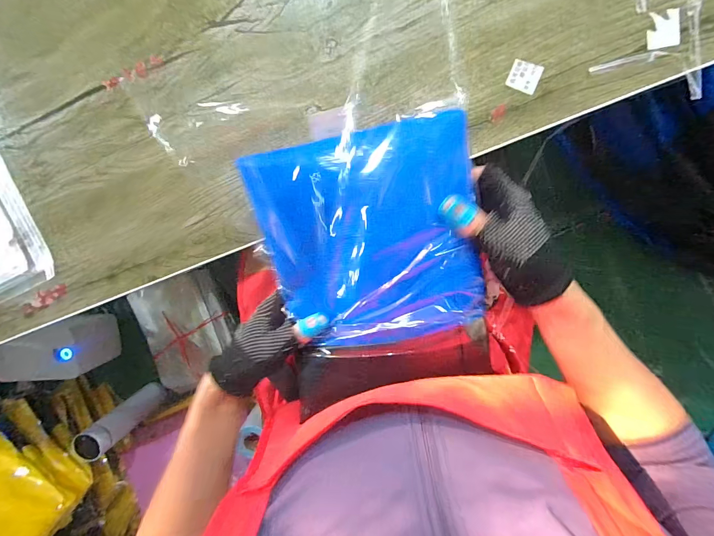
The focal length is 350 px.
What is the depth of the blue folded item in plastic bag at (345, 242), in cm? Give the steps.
Edges: (264, 244), (474, 195)
Real size ≈ 18.8 cm
Size in the image = √((474 - 264)² + (244 - 195)²) = 216 px
Distance = focal length · real size / size in the image = 350 · 18.8 / 216 = 30.5 cm
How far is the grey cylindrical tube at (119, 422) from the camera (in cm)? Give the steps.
Edges: (77, 454), (166, 389)
Real size ≈ 25.1 cm
Size in the image = √((166 - 77)² + (454 - 389)²) = 110 px
Distance = focal length · real size / size in the image = 350 · 25.1 / 110 = 79.9 cm
